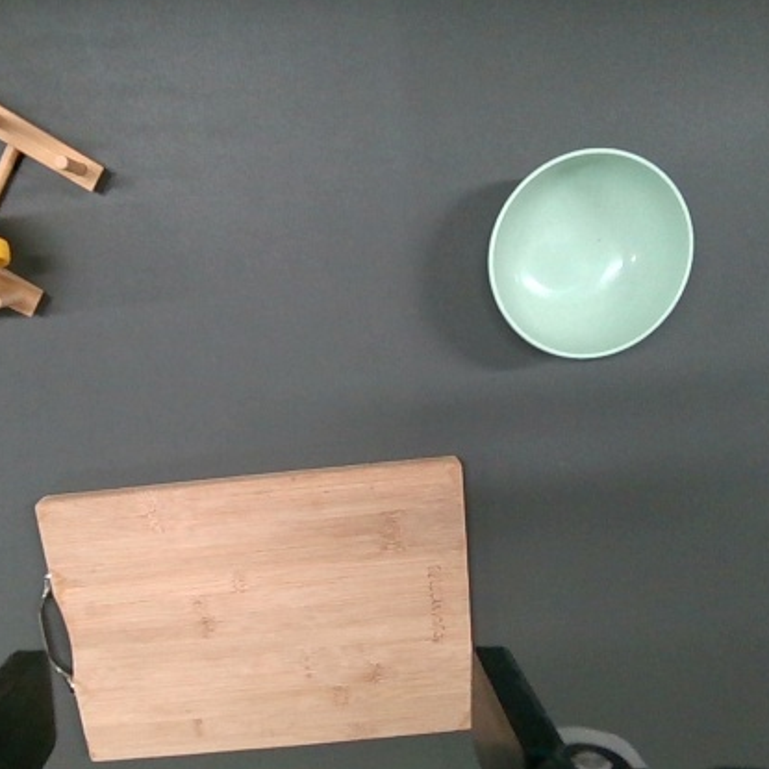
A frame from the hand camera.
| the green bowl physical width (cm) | 13.2 |
